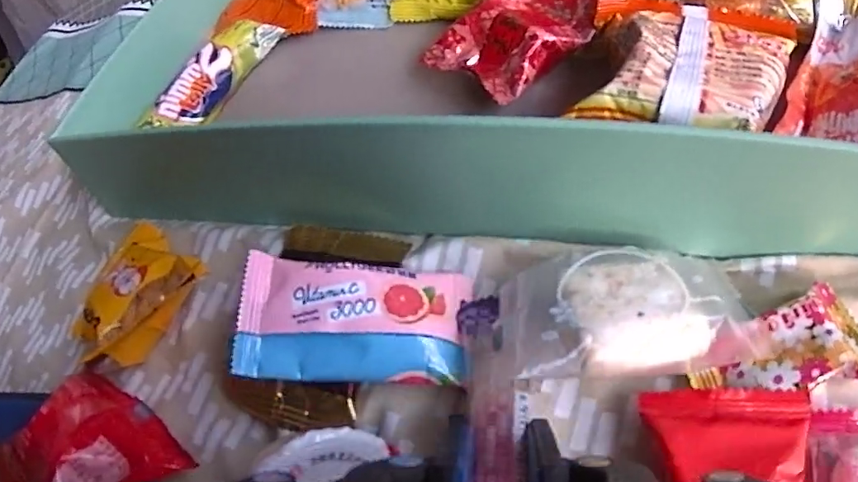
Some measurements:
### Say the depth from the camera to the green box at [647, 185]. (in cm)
17.2 cm

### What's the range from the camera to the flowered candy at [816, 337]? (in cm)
15.9 cm

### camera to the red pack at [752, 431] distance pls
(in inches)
6.0 in

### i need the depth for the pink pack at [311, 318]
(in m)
0.176 m

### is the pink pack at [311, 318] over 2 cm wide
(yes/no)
yes

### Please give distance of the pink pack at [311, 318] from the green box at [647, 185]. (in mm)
105 mm

